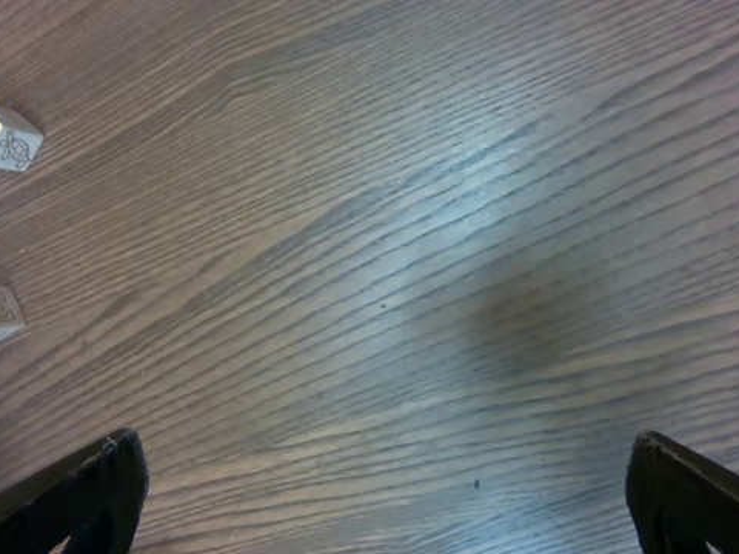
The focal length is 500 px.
### Now determine: point x=542, y=40 or point x=270, y=459, which is farther from the camera?
point x=270, y=459

### Checking: how far is point x=478, y=96 from my camera right now, in cm?
26.3

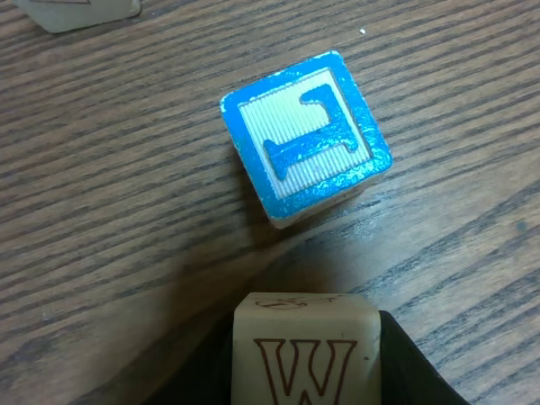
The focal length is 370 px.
### Now determine: point x=165, y=143 or point x=296, y=215, which is farther from the camera?
point x=165, y=143

### Checking: how far is point x=331, y=119 from my camera right now, in cm?
7.7

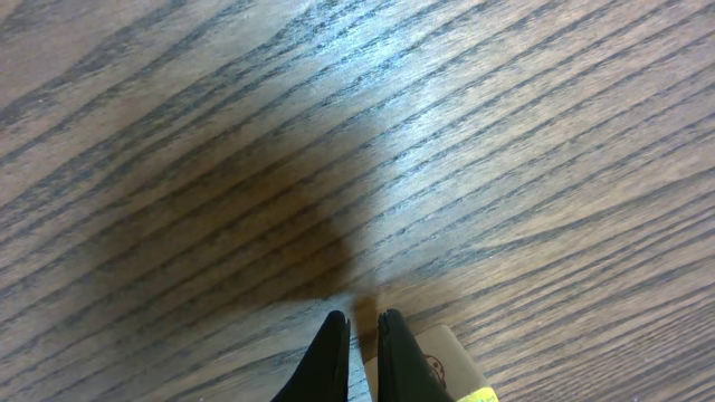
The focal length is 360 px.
### Checking: how far is point x=379, y=293 from my camera right now, in cm?
11.0

